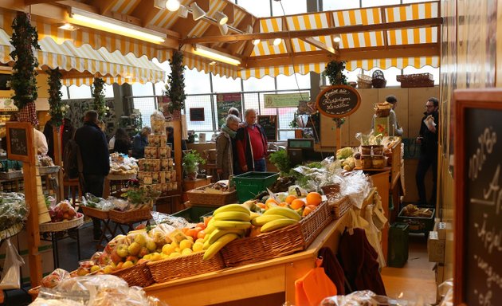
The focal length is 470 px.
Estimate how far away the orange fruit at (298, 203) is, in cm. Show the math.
Edge pixels: (289, 204), (305, 204)
Physical size ≈ 9.3 cm
Size in pixels = 305 - 289 = 16 px
Distance from the camera = focal length × physical size / size in pixels = 470 × 9.3 / 16 = 273.2 cm
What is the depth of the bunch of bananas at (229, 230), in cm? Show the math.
Edge pixels: (203, 244), (251, 212)
Physical size ≈ 30.9 cm
Size in pixels = √((251 - 203)² + (244 - 212)²) = 58 px
Distance from the camera = focal length × physical size / size in pixels = 470 × 30.9 / 58 = 250.4 cm
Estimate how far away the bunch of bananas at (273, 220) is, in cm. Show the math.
Edge pixels: (252, 224), (296, 211)
Physical size ≈ 24.8 cm
Size in pixels = √((296 - 252)² + (224 - 211)²) = 46 px
Distance from the camera = focal length × physical size / size in pixels = 470 × 24.8 / 46 = 253.4 cm
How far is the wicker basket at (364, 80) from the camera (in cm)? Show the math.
Edge pixels: (363, 73), (363, 89)
Physical size ≈ 30.3 cm
Size in pixels = 89 - 73 = 16 px
Distance from the camera = focal length × physical size / size in pixels = 470 × 30.3 / 16 = 890.1 cm
